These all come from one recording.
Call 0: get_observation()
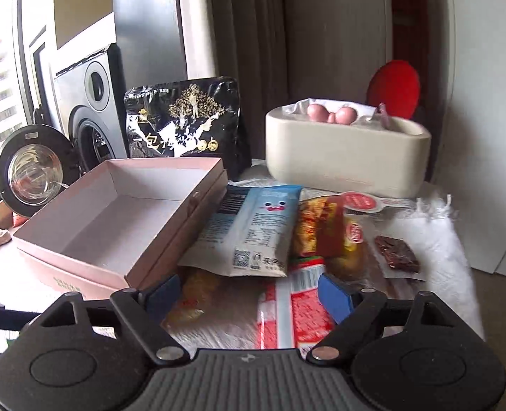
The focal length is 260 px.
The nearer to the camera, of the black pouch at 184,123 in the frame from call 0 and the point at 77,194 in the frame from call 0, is the point at 77,194 in the frame from call 0.
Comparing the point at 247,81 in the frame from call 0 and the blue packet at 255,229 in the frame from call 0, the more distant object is the point at 247,81 in the frame from call 0.
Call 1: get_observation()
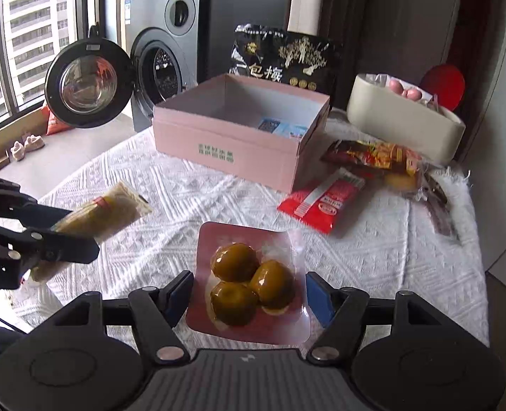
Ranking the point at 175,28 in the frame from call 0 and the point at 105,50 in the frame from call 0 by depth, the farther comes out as the point at 105,50 in the frame from call 0.
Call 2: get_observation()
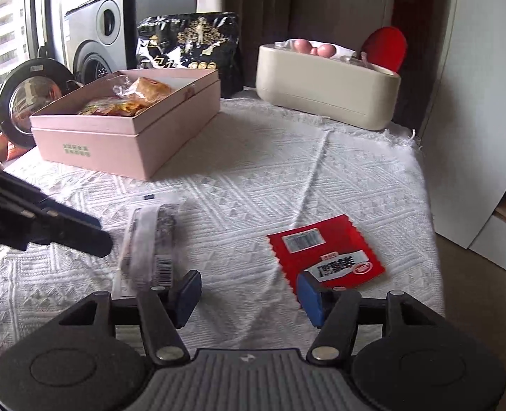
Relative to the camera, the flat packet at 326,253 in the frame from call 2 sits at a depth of 18.5 cm.
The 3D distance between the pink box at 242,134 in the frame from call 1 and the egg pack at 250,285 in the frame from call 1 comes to 19.4 cm.
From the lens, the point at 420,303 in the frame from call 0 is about 7.6 cm away.
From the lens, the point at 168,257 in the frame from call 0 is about 20.4 cm away.
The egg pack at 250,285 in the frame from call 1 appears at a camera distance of 12.9 cm.
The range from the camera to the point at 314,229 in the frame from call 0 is 24.3 cm.
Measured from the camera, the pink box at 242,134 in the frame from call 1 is 28.2 cm away.
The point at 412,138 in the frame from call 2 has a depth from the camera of 34.7 cm.
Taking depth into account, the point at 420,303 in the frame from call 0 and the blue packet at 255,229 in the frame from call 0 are 16.8 cm apart.
